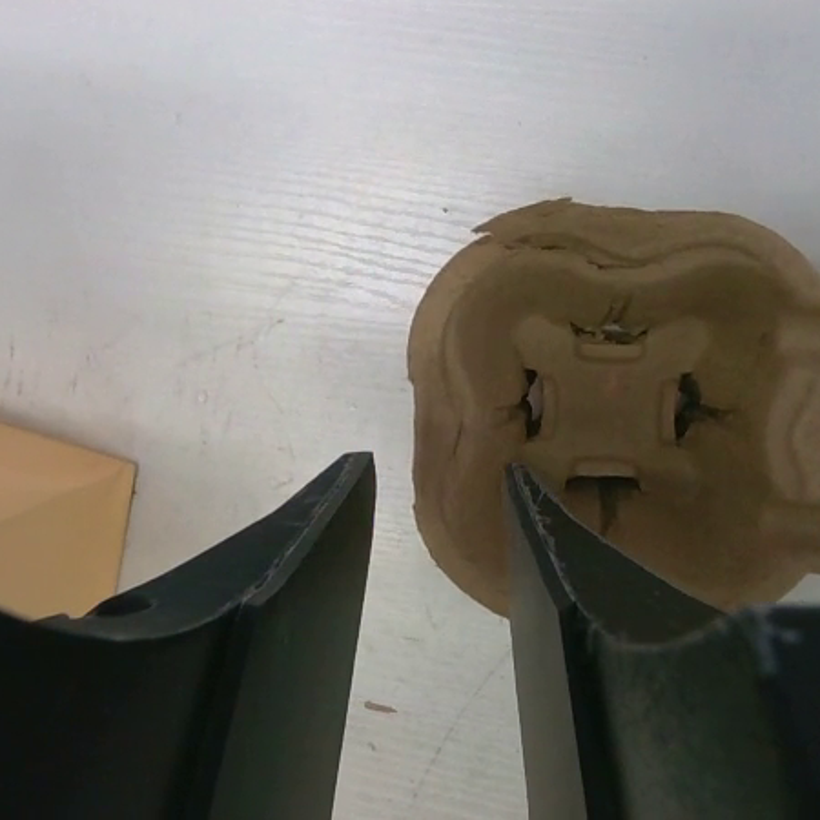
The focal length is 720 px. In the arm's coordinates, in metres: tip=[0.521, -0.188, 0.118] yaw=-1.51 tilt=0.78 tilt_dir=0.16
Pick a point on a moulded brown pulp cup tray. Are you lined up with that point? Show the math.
Moulded brown pulp cup tray: at (757, 423)
Spot straight below the gripper: (455, 441)
Offset right in the image ~ 0.075 m
Offset up in the image ~ 0.005 m
Image right, in the arm's axes = (cos(yaw), sin(yaw)) = (cos(-1.51), sin(-1.51)) = (0.061, -0.998)
Image up, in the arm's axes = (-sin(yaw), cos(yaw)) = (0.998, 0.061)
Move = offset right * image right + offset up * image up = 0.075 * (0.061, -0.998) + 0.005 * (0.998, 0.061) = (0.010, -0.075) m
Target = tip + move = (0.521, -0.188) + (0.010, -0.075) = (0.531, -0.263) m
Distance to move = sqrt(0.010**2 + (-0.075)**2) = 0.076 m
Lined up (within 0.02 m)? 0.076 >= 0.02, so no
